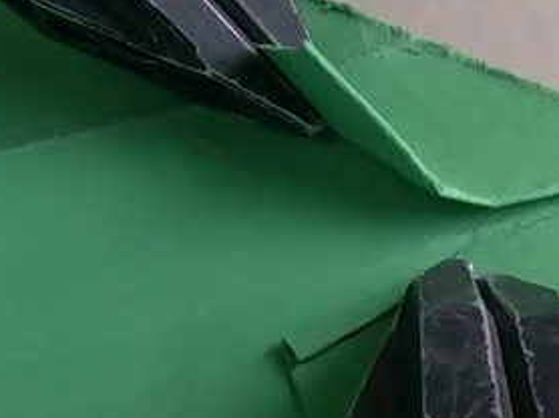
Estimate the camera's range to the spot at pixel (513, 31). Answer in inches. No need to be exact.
The distance between the lens and the spot at pixel (513, 31) is 5 inches.

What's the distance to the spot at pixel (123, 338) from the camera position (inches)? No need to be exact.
The estimated depth of the spot at pixel (123, 338) from the camera is 4 inches.

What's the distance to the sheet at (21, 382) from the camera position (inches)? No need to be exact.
Along the camera's viewing axis, the sheet at (21, 382) is 4 inches out.

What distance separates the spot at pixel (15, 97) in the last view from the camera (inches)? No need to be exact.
In camera coordinates, the spot at pixel (15, 97) in the last view has a depth of 5 inches.

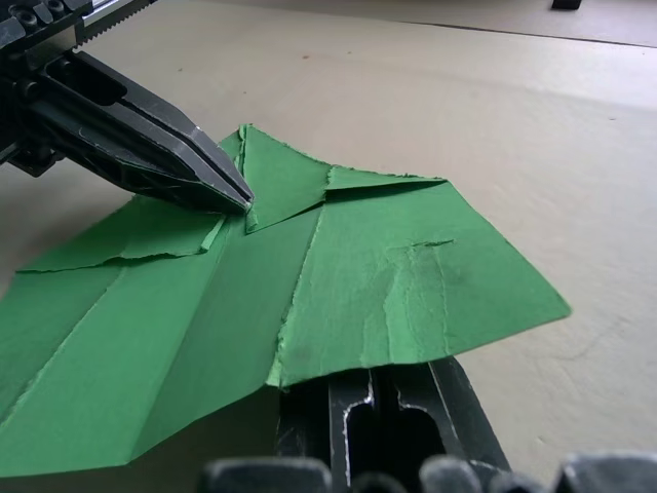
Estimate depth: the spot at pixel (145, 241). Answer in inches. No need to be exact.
The camera sees the spot at pixel (145, 241) at a depth of 5 inches.

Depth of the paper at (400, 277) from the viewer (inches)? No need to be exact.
The camera depth at the paper at (400, 277) is 3 inches.

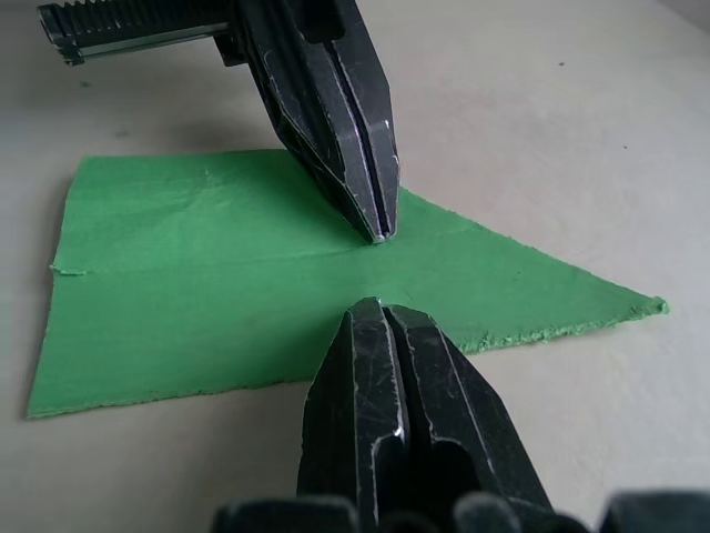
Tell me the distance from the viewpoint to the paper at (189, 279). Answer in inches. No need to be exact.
Looking through the camera, the paper at (189, 279) is about 4 inches away.

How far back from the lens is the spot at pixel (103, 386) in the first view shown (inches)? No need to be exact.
Along the camera's viewing axis, the spot at pixel (103, 386) in the first view shown is 4 inches out.

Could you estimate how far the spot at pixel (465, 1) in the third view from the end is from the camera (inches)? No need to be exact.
The spot at pixel (465, 1) in the third view from the end is at a depth of 5 inches.

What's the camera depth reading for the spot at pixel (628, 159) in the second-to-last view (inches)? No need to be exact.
The camera is separated from the spot at pixel (628, 159) in the second-to-last view by 5 inches.

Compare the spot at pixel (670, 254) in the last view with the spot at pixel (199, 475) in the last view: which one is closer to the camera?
Of the spot at pixel (670, 254) in the last view and the spot at pixel (199, 475) in the last view, the one in front from the camera's view is the spot at pixel (199, 475) in the last view.

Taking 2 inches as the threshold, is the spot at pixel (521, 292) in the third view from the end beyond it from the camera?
Yes.

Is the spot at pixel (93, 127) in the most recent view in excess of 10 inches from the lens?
No.

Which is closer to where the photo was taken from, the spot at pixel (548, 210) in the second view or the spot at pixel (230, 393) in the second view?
When the spot at pixel (548, 210) in the second view and the spot at pixel (230, 393) in the second view are compared by distance to the camera, the closer is the spot at pixel (230, 393) in the second view.

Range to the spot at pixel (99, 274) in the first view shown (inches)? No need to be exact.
The estimated depth of the spot at pixel (99, 274) in the first view shown from the camera is 4 inches.

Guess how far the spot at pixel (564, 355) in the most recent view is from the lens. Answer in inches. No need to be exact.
Seen from the camera, the spot at pixel (564, 355) in the most recent view lies at a depth of 4 inches.

